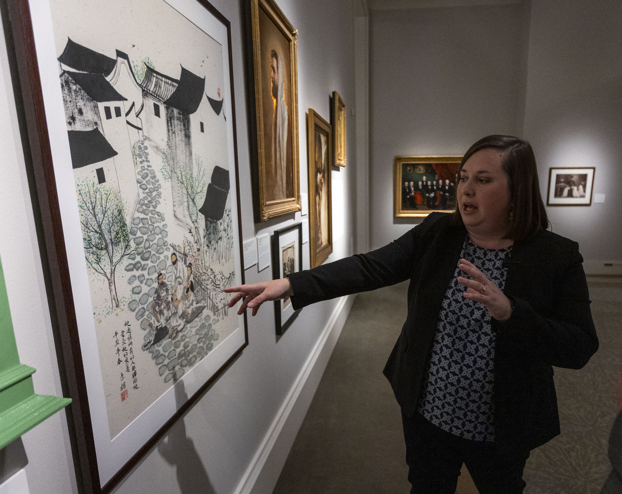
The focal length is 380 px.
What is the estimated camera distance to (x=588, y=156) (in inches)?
267

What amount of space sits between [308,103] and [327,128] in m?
0.72

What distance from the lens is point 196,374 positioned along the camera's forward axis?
1.43 metres

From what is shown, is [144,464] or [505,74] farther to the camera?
[505,74]

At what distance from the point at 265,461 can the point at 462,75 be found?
23.6 ft

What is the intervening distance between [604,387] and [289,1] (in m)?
4.03

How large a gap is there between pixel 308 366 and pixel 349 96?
4084mm

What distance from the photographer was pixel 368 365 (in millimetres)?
3863

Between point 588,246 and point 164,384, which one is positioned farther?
point 588,246

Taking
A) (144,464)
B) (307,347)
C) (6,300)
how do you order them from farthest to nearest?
(307,347) → (144,464) → (6,300)

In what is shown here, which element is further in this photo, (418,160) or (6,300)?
(418,160)

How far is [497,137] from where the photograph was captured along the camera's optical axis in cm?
134

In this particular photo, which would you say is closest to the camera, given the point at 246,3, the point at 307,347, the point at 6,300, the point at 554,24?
the point at 6,300

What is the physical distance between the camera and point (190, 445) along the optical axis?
143cm

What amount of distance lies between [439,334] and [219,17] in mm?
1529

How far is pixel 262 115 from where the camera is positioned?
1.97m

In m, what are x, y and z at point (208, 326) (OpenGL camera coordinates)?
(-0.41, -0.31, -1.48)

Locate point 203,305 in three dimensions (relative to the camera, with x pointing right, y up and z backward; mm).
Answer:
(-411, -223, -1436)

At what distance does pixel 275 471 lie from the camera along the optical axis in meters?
2.34

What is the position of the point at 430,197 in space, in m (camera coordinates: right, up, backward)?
(2.31, 0.95, -7.29)

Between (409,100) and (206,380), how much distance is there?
274 inches

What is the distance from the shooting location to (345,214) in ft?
17.9

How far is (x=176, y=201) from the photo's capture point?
49.3 inches
